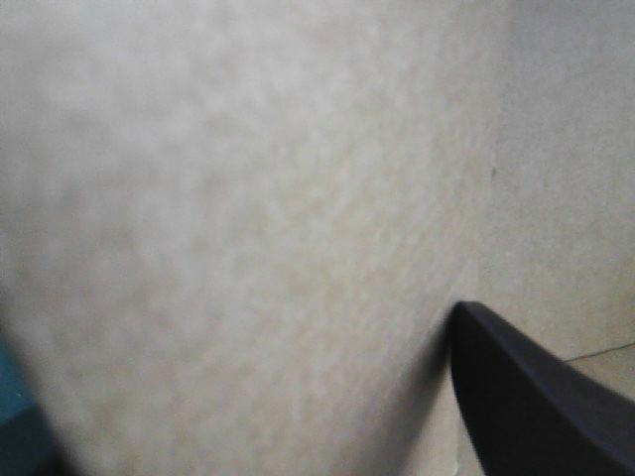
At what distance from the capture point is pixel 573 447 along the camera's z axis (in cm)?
6.8

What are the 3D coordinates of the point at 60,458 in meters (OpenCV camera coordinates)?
(-0.032, 0.031, 0.063)

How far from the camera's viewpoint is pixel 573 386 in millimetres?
80

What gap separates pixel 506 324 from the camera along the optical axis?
10.3 cm

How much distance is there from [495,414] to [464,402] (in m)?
0.016

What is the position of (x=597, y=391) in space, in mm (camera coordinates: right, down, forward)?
(45, 28, 78)

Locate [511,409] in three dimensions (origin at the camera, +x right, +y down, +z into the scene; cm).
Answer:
(3.5, 3.5, 8.9)

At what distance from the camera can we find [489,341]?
9.7cm

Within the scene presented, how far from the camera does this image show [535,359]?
0.291 feet

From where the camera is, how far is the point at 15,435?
0.226 feet

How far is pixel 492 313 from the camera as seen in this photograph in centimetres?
10.9

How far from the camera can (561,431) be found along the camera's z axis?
0.071 metres

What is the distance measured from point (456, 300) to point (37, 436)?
84 mm

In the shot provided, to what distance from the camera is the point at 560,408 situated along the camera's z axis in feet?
0.240
